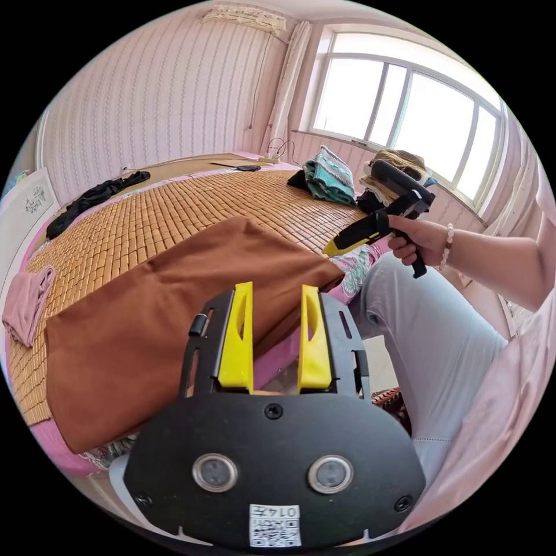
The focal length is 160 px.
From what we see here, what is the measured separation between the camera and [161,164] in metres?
1.09

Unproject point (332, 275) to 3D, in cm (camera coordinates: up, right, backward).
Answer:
(1.4, 9.3, -28.2)

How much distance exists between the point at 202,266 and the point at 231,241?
0.297ft

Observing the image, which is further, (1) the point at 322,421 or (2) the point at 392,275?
(2) the point at 392,275

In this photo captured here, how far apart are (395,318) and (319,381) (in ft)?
1.02

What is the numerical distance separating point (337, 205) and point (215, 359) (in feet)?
2.73

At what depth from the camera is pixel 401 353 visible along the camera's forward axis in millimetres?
238

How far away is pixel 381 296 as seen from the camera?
33.9 cm

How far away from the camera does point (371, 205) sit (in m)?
0.69

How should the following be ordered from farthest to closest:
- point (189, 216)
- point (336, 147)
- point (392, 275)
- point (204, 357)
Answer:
point (336, 147)
point (189, 216)
point (392, 275)
point (204, 357)

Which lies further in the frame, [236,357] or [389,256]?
[389,256]

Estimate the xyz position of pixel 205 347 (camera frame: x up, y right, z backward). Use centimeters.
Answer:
(-3.1, -3.7, -7.2)

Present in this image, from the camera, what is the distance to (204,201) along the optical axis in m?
0.55

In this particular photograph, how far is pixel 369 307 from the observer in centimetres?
37.8

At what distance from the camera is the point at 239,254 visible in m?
0.31

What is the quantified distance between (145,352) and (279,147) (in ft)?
8.19

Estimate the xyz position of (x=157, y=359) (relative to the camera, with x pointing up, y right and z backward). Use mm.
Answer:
(-97, -156, -159)

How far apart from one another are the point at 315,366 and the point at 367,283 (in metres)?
0.40

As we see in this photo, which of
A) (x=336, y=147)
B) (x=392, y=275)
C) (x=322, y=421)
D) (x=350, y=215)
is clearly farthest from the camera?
(x=336, y=147)

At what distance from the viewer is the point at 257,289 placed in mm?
256

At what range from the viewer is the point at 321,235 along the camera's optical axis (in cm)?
48.3

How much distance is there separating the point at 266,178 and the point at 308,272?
0.84 metres

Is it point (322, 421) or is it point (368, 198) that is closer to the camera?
point (322, 421)
